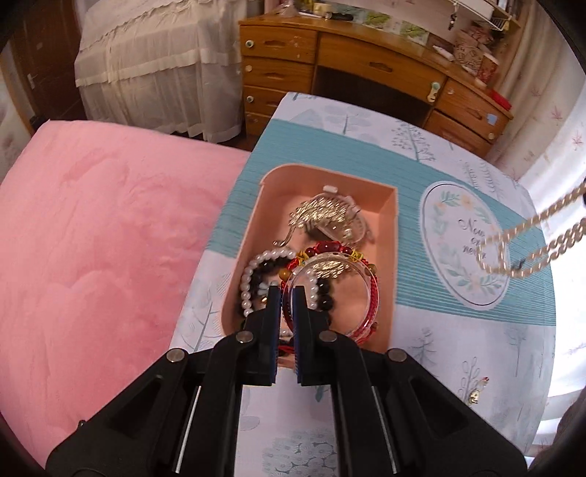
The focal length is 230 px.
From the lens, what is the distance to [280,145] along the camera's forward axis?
0.299m

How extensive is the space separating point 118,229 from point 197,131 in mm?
947

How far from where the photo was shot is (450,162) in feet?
1.049

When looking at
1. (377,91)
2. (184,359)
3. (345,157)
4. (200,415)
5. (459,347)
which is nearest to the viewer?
(200,415)

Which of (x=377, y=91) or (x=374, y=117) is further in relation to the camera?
(x=377, y=91)

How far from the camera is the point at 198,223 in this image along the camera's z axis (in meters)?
0.380

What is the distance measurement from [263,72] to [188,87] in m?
0.382

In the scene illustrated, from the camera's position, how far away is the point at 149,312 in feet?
0.994

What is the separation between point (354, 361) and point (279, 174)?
0.603 ft

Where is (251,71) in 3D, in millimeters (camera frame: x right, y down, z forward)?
(-159, -718, 822)

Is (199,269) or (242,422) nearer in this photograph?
(242,422)

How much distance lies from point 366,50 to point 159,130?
1.236 metres

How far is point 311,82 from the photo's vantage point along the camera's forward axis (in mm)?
797

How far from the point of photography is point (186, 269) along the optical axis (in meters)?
0.341

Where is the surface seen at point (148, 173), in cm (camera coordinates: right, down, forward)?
(-31.6, -13.2, 43.2)

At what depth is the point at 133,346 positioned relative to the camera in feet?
0.892

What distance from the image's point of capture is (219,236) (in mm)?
228

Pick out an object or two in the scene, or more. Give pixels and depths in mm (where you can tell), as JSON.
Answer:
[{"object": "clear bangle", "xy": [366, 279]}, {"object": "pink tray", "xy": [390, 235], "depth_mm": 197}, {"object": "teal leaf-print cloth", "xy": [458, 312], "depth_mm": 195}]
